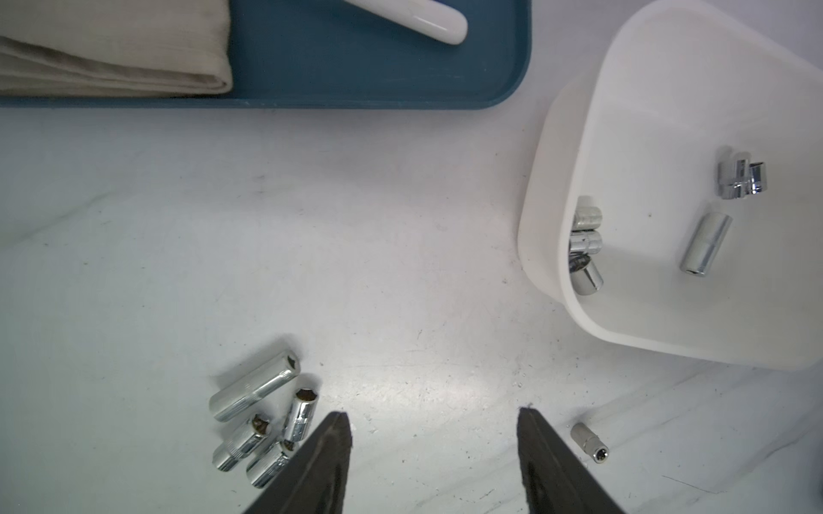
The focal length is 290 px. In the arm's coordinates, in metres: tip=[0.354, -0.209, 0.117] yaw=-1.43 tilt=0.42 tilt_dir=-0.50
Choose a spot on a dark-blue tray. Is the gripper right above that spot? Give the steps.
Dark-blue tray: pixel (315, 54)
Where the gripper would land: (382, 317)
Offset right in the picture ≈ -0.034 m
Offset up in the picture ≈ 0.145 m
Picture right, in the arm's axes = (cos(yaw), sin(yaw)) = (cos(-1.43), sin(-1.43)) = (0.140, -0.990)
Picture up, in the arm's axes = (-sin(yaw), cos(yaw)) = (0.990, 0.140)
Move = offset right × picture right + offset up × picture up = -0.034 × (0.140, -0.990) + 0.145 × (0.990, 0.140) = (0.139, 0.054) m
Target = tip + move = (0.354, -0.209) + (0.139, 0.054) = (0.493, -0.155) m
Distance to move = √(0.139² + 0.054²) = 0.149 m
Lined up (within 0.02 m)? 0.149 ≥ 0.02, so no
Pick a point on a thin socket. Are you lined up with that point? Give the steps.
Thin socket: pixel (250, 389)
Where the gripper would land: (382, 317)
Offset right in the picture ≈ -0.079 m
Offset up in the picture ≈ -0.030 m
Picture right, in the arm's axes = (cos(yaw), sin(yaw)) = (cos(-1.43), sin(-1.43)) = (0.140, -0.990)
Picture up, in the arm's axes = (-sin(yaw), cos(yaw)) = (0.990, 0.140)
Move = offset right × picture right + offset up × picture up = -0.079 × (0.140, -0.990) + (-0.030) × (0.990, 0.140) = (-0.041, 0.074) m
Target = tip + move = (0.354, -0.209) + (-0.041, 0.074) = (0.313, -0.135) m
Distance to move = √((-0.041)² + 0.074²) = 0.085 m
Lined up (within 0.02 m)? 0.085 ≥ 0.02, so no
